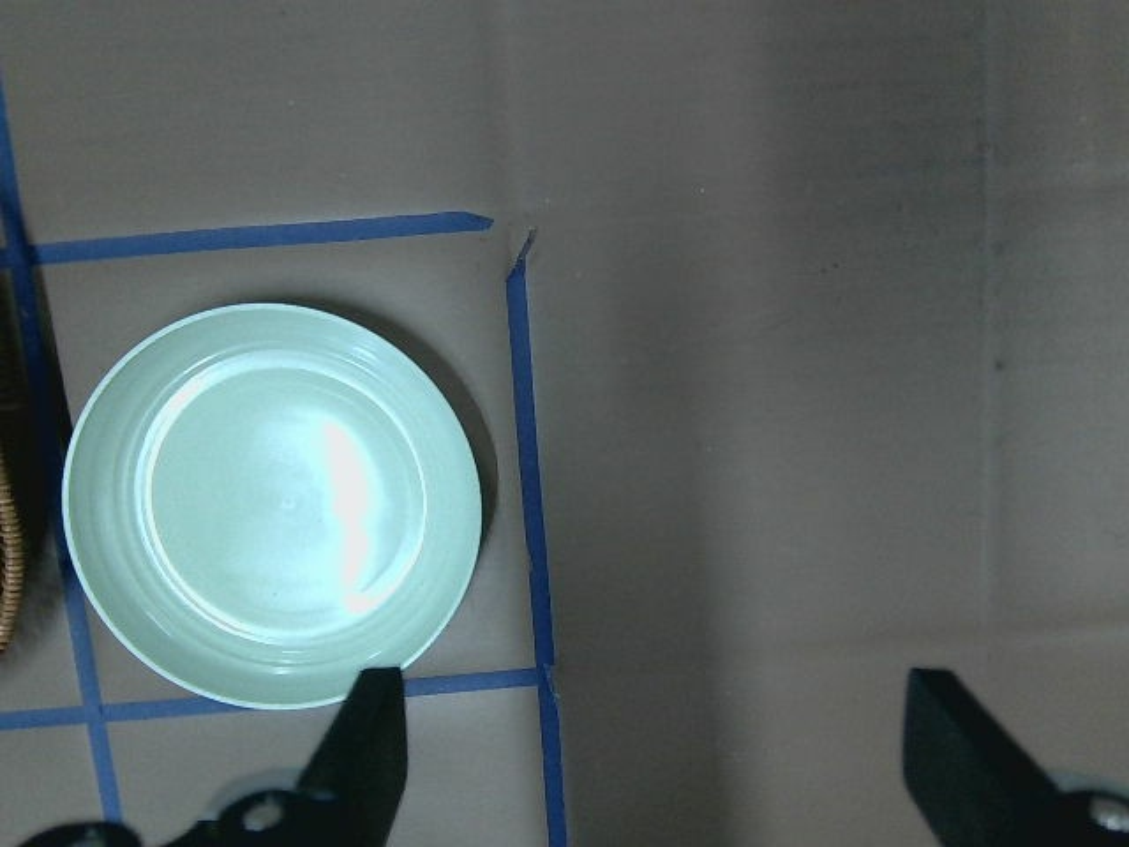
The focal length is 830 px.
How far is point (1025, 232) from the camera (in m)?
0.42
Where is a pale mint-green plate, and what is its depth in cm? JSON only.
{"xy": [272, 507], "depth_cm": 41.8}
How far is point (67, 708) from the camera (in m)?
0.44
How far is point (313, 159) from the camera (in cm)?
39.7
